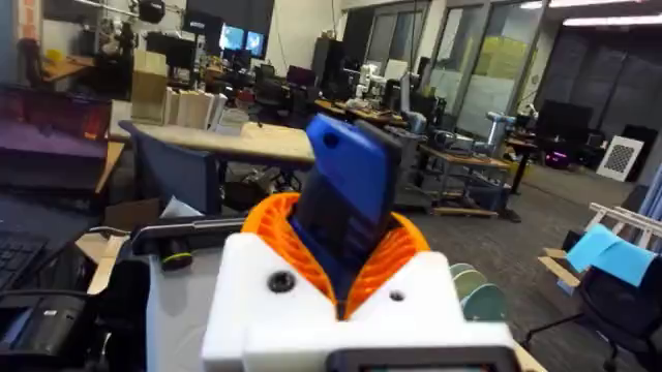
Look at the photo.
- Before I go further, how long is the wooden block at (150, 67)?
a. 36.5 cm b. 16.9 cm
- a. 36.5 cm
